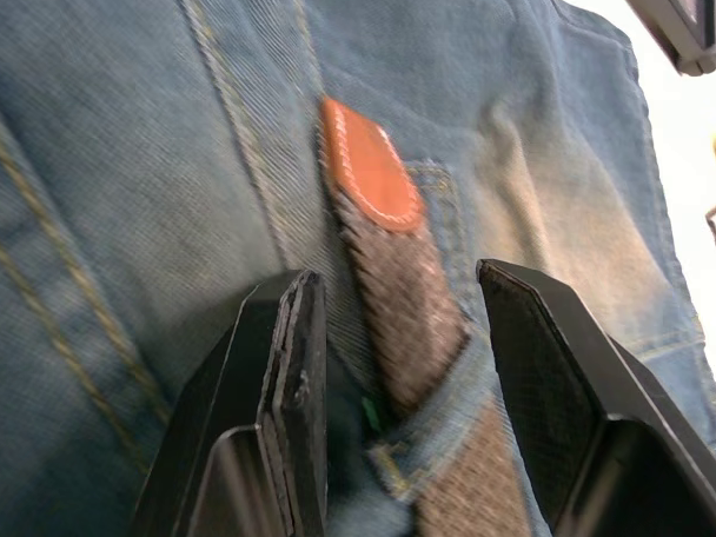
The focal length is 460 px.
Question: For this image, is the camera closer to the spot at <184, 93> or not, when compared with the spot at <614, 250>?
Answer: yes

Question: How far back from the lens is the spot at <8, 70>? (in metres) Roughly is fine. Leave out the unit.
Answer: 0.07

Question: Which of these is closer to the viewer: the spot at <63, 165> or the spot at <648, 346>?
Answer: spot at <63, 165>

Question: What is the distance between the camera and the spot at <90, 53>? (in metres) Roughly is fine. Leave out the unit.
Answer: 0.08

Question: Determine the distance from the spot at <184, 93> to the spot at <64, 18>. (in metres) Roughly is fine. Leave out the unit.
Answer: 0.02

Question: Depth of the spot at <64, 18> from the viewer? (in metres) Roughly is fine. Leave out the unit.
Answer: 0.08

